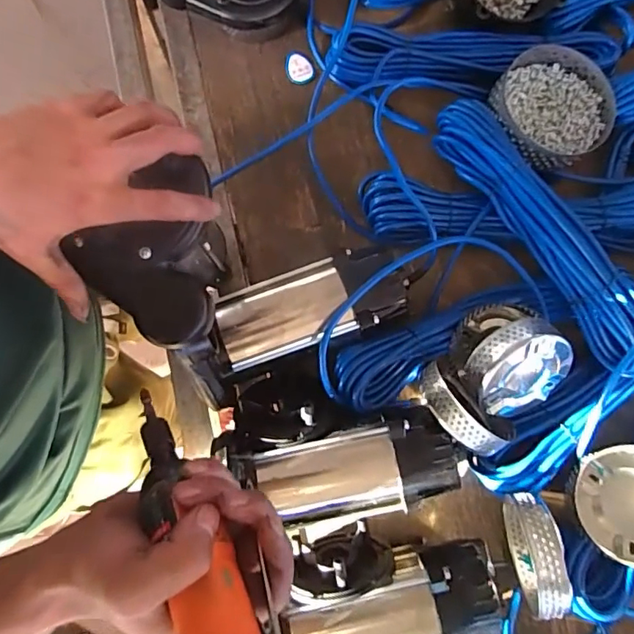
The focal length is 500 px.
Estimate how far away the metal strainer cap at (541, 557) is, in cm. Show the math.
Opposite edges: (523, 493), (552, 620)
Actual size ≈ 12.5 cm
Size in pixels = √((552 − 523)² + (620 − 493)²) = 130 px
Distance from the camera = focal length × actual size ÷ size in pixels = 500 × 12.5 ÷ 130 = 48.1 cm
